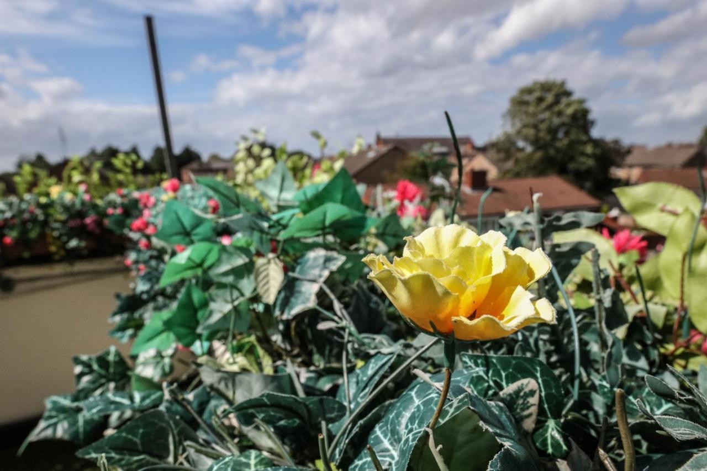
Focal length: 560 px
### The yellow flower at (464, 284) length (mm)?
76 millimeters

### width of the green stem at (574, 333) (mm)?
3 millimeters

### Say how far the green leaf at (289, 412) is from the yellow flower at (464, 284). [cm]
12.8 centimeters

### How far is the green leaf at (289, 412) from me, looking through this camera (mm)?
292 millimeters

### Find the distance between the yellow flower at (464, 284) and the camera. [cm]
21.9 centimeters

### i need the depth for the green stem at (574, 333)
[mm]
279 millimeters

